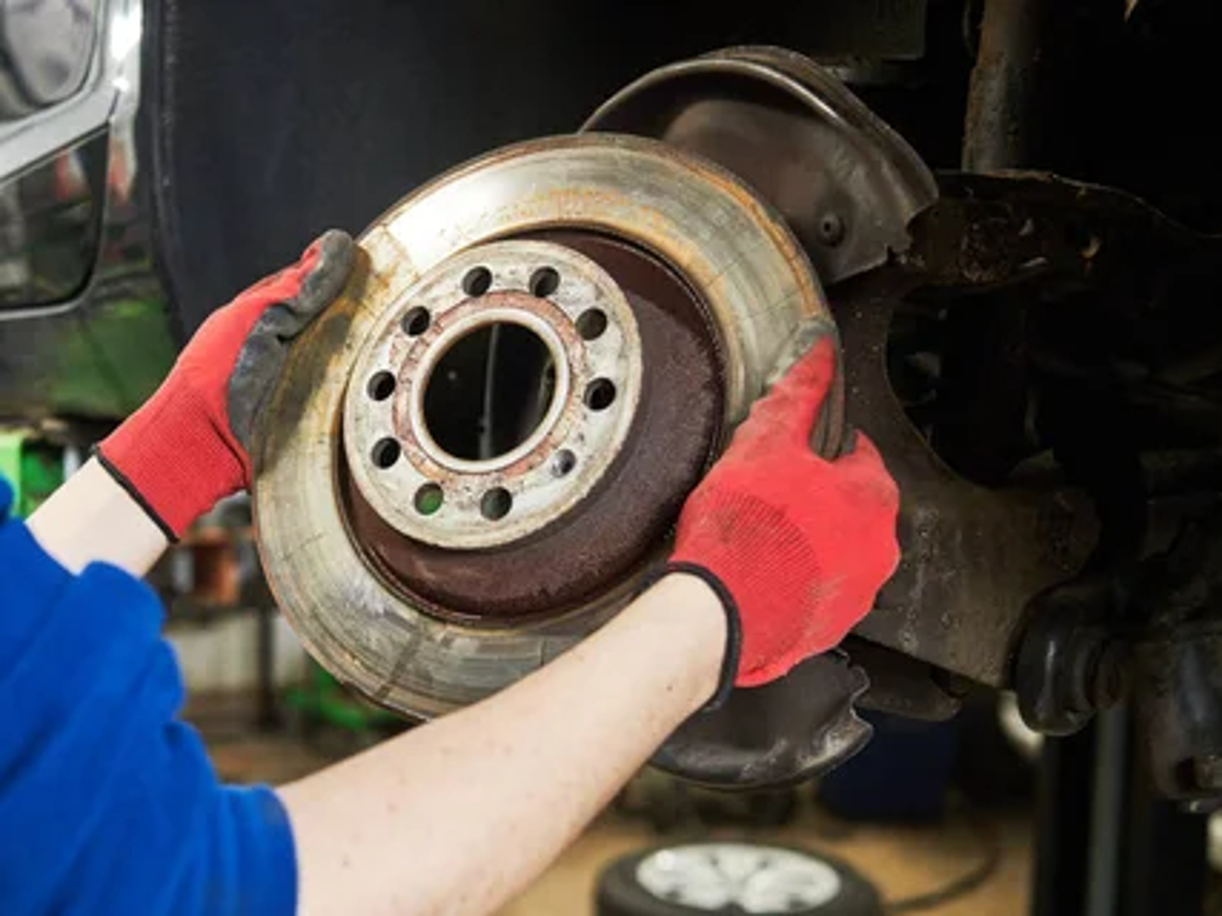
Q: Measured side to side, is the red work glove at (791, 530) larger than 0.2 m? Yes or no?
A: no
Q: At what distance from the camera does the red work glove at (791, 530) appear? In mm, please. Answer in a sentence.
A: The red work glove at (791, 530) sits 961 mm from the camera.
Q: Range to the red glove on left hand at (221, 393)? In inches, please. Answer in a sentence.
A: The red glove on left hand at (221, 393) is at a depth of 47.2 in.
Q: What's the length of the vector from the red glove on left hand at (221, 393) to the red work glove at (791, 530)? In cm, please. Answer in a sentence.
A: The estimated distance from the red work glove at (791, 530) to the red glove on left hand at (221, 393) is 35.1 cm.
